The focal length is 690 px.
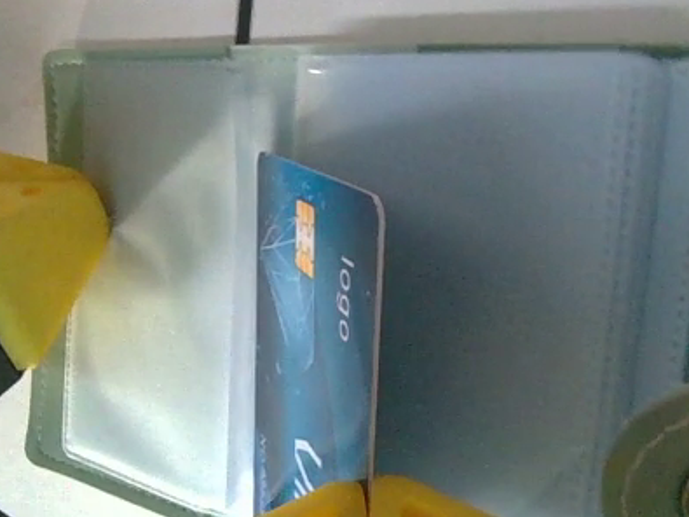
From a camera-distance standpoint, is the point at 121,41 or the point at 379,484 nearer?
the point at 379,484

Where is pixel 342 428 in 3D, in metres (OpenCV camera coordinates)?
(0.000, 0.025, 0.100)

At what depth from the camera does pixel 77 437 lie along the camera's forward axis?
0.180 m

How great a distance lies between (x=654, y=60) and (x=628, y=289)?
3.3cm

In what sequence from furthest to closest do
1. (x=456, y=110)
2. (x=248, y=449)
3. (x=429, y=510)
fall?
1. (x=248, y=449)
2. (x=456, y=110)
3. (x=429, y=510)

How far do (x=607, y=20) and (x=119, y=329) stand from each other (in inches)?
4.81

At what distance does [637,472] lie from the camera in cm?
8.0

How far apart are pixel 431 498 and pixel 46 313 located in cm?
9.4

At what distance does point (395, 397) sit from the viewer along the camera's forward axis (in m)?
0.120

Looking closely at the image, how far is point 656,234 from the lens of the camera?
0.096 metres

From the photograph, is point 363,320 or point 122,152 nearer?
point 363,320

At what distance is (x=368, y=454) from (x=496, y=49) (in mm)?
65

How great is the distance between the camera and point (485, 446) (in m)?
0.111

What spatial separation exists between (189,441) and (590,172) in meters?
0.104

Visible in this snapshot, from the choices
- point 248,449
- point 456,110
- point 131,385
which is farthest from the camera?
point 131,385

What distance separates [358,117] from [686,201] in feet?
0.179

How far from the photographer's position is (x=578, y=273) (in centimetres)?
9.8

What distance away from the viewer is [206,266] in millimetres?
144

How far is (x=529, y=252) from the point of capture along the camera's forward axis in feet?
0.335

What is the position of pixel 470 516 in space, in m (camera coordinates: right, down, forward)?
(0.014, 0.029, 0.078)

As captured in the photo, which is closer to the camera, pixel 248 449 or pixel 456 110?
pixel 456 110

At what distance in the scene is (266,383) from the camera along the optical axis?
4.91 inches

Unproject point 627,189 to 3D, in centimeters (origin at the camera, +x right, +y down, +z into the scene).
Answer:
(4.0, -1.0, 9.6)
